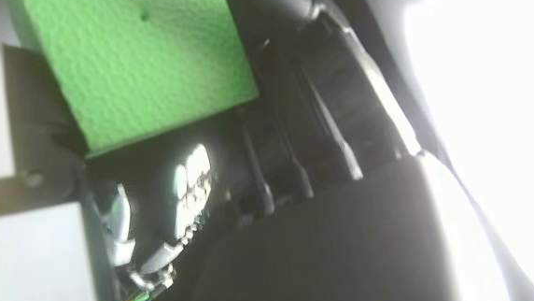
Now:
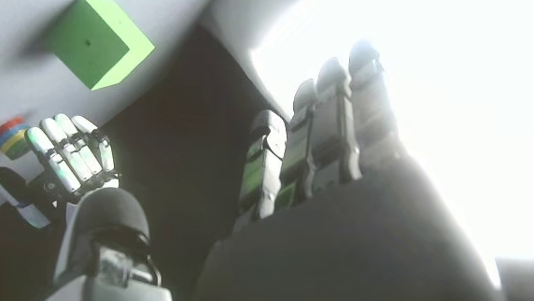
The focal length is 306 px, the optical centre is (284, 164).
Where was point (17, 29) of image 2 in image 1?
out of view
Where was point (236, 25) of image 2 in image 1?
out of view
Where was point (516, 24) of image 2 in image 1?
out of view
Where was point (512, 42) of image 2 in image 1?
out of view
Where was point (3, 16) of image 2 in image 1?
out of view
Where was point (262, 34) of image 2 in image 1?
out of view
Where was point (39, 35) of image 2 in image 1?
out of view
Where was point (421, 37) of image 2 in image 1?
out of view
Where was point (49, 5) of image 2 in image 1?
out of view
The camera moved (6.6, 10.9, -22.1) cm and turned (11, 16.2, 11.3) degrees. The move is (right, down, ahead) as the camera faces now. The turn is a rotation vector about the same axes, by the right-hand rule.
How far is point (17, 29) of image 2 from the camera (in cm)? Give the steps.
Match in image 1: out of view, so can't triangulate
Depth by eye ≈ 26.0 cm
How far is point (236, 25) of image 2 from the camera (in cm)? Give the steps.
Match in image 1: out of view, so can't triangulate
Depth by eye ≈ 60.7 cm
